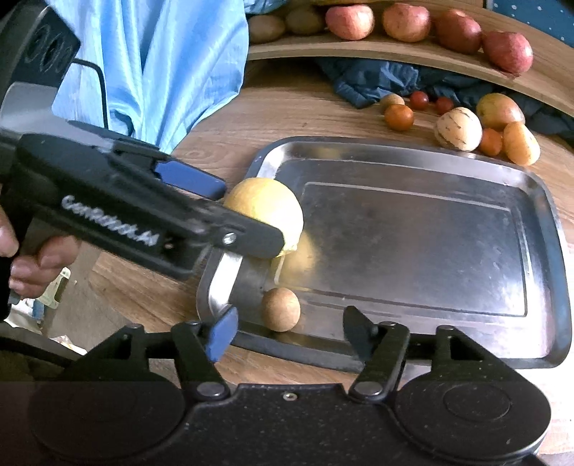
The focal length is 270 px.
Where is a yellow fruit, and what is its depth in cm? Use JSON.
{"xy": [264, 199], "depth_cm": 17.5}
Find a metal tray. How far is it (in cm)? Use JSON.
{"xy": [425, 238], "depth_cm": 19.0}
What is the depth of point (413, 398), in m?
0.049
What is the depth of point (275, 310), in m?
0.163
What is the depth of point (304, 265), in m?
0.201
